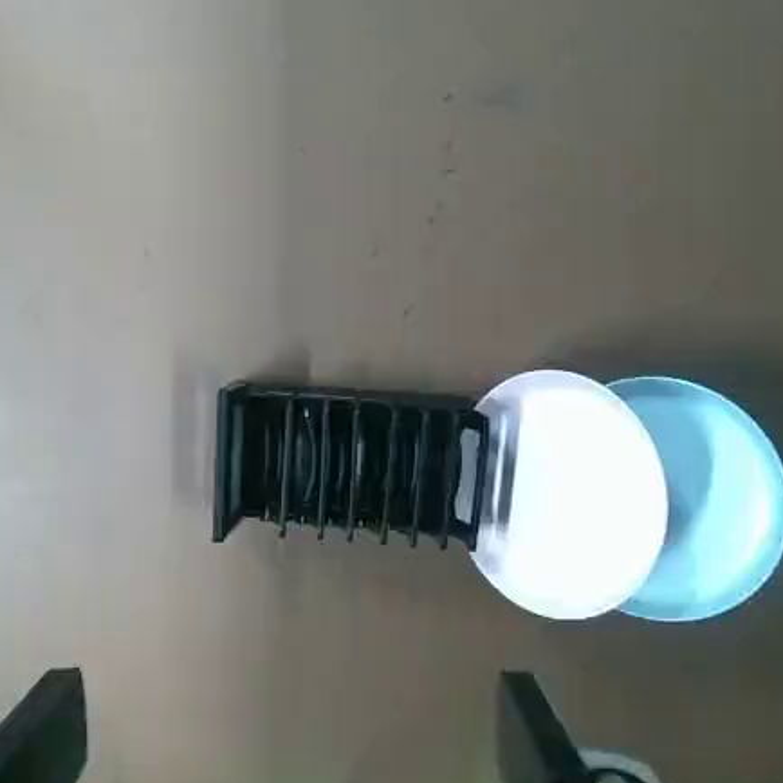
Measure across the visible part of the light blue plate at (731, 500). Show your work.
Actual span ≈ 16.9 cm
Edges: (696, 385), (709, 615)
Span in pixels = √((709 - 696)² + (615 - 385)²) = 230 px
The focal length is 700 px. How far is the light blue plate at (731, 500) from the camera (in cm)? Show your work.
Distance from the camera = focal length · actual span / span in pixels = 700 · 16.9 / 230 = 51.4 cm
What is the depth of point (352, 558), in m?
0.62
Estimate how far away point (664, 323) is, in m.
0.58
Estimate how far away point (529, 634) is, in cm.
62.7
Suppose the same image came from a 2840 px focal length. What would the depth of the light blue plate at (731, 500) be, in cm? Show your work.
Distance from the camera = focal length · actual span / span in pixels = 2840 · 16.9 / 230 = 208.7 cm
